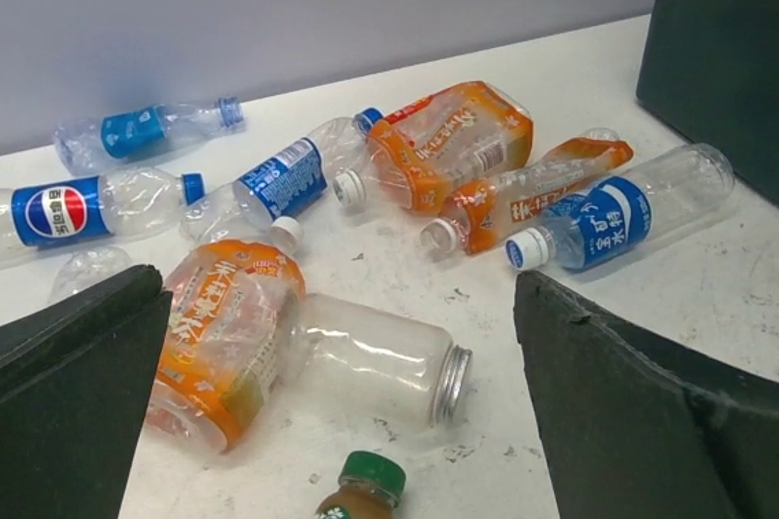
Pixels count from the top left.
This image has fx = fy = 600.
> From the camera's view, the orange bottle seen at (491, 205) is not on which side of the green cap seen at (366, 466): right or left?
left
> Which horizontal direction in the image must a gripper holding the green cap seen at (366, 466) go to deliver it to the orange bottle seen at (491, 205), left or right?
right
